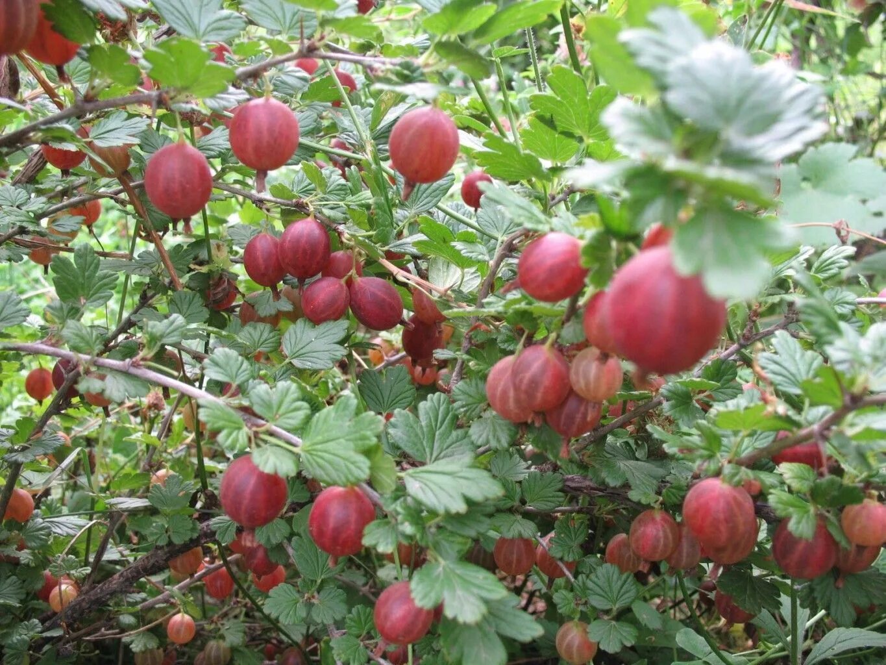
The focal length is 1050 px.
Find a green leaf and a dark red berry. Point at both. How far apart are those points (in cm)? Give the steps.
Green leaf: pixel (450, 485), depth ≈ 26.8 cm
Dark red berry: pixel (178, 180), depth ≈ 29.2 cm
Difference in the image plane ≈ 11.1 cm
Depth difference = 29.2 − 26.8 = 2.4 cm
Total distance = √(difference in the image plane² + depth difference²) = √(11.1² + 2.4²) = 11.4 cm
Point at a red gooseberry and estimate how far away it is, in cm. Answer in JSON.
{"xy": [661, 314], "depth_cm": 19.6}
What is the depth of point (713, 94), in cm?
19.4
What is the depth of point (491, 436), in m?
0.29
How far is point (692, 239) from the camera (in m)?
0.19
